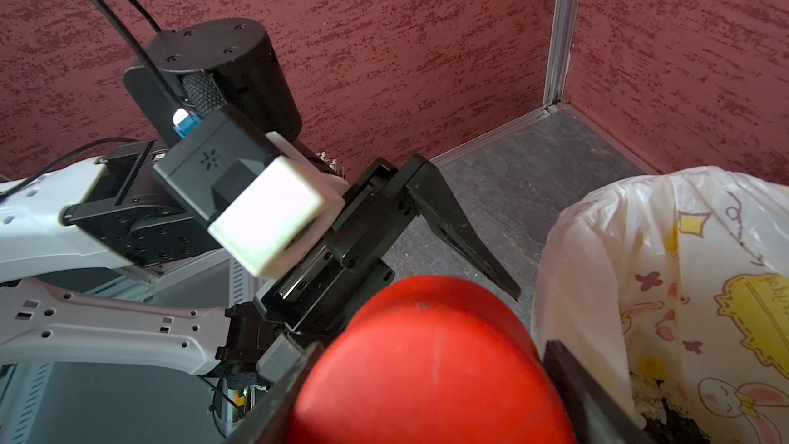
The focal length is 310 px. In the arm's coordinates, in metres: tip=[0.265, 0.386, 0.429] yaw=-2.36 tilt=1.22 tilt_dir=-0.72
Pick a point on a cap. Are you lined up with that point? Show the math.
Cap: pixel (434, 385)
Going straight down, the gripper lands at: (432, 364)
Gap right in the picture ~ 0.006 m
Gap up in the picture ~ -0.012 m
Picture right, in the arm's axes = (cos(yaw), sin(yaw)) = (cos(-2.36), sin(-2.36)) = (-0.710, -0.704)
Picture up, in the arm's axes = (-sin(yaw), cos(yaw)) = (0.704, -0.710)
Move = gap right * picture right + gap up * picture up = 0.006 * (-0.710, -0.704) + (-0.012) * (0.704, -0.710) = (-0.013, 0.004) m
Goal = tip + move = (0.265, 0.386) + (-0.013, 0.004) = (0.252, 0.390) m
Length of the move = sqrt((-0.013)**2 + 0.004**2) = 0.014 m
Lined up (within 0.02 m)? 0.014 < 0.02, so yes
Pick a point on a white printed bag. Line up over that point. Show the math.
White printed bag: pixel (707, 254)
Going straight down, the gripper lands at: (432, 364)
Gap right in the picture ~ 0.195 m
Gap up in the picture ~ 0.103 m
Picture right, in the arm's axes = (cos(yaw), sin(yaw)) = (cos(-2.36), sin(-2.36)) = (-0.710, -0.704)
Picture up, in the arm's axes = (-sin(yaw), cos(yaw)) = (0.704, -0.710)
Move = gap right * picture right + gap up * picture up = 0.195 * (-0.710, -0.704) + 0.103 * (0.704, -0.710) = (-0.066, -0.210) m
Goal = tip + move = (0.265, 0.386) + (-0.066, -0.210) = (0.199, 0.176) m
Length of the move = sqrt((-0.066)**2 + (-0.210)**2) = 0.220 m
Lined up to begin with (within 0.02 m)? 0.220 >= 0.02, so no
